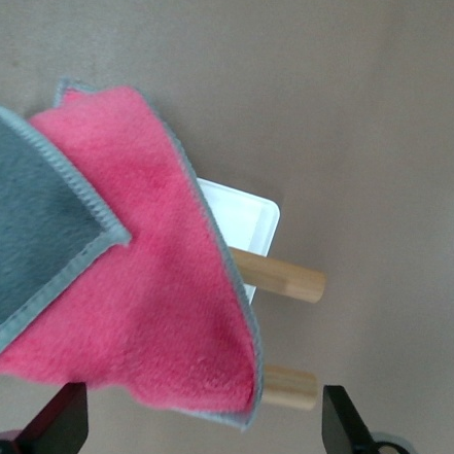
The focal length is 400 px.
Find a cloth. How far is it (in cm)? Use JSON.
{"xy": [156, 322], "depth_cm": 14.8}
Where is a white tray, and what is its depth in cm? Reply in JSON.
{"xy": [245, 216], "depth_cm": 27.4}
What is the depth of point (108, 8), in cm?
24.0
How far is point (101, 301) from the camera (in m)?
0.14
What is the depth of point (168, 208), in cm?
16.1
